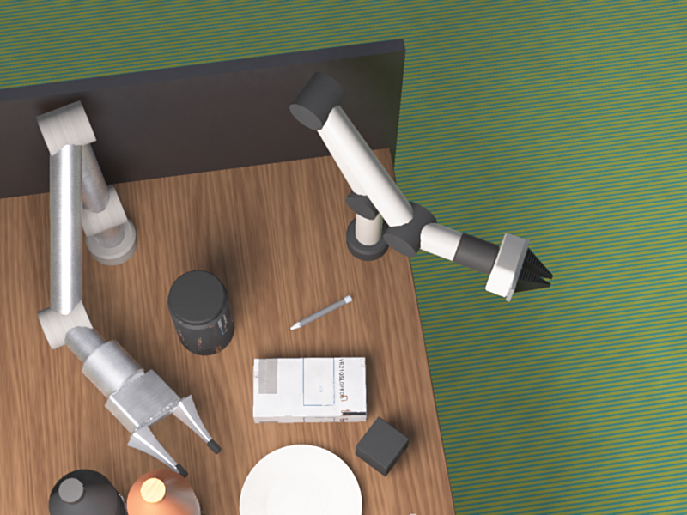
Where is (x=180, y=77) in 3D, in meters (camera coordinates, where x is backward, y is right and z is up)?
(-1.846, -0.230, 0.254)

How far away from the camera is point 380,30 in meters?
2.950

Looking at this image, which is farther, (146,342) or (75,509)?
(146,342)

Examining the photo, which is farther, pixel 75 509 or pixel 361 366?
pixel 361 366

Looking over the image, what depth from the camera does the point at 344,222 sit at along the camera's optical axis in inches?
82.76

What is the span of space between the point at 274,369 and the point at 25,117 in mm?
521

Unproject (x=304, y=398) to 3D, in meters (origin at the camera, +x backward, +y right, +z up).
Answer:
(-1.954, -0.058, -0.211)

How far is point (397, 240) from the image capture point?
1.806 meters

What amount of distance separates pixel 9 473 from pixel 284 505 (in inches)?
16.35

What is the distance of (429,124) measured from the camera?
2863 millimetres

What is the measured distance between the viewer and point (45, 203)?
2.111 m

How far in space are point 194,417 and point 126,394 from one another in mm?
104

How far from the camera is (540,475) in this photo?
8.461 ft

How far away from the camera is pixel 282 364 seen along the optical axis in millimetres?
1973

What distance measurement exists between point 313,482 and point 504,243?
0.464 meters

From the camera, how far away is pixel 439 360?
2.664m
